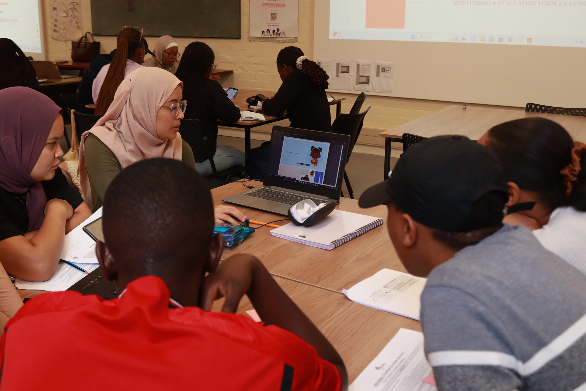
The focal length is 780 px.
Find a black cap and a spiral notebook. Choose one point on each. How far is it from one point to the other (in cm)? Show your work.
Black cap: at (443, 184), depth ≈ 162.0 cm
Spiral notebook: at (329, 229), depth ≈ 239.0 cm
Difference across the image ≈ 23.7 cm
Depth difference = 239.0 − 162.0 = 77.0 cm
Straight-line distance = √(difference across the image² + depth difference²) = √(23.7² + 77.0²) = 80.6 cm
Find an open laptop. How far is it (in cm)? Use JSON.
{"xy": [299, 170], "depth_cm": 267.7}
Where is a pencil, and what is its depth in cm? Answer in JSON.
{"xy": [263, 223], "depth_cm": 245.7}
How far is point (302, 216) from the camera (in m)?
2.41
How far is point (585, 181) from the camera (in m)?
1.99
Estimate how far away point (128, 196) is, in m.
1.60
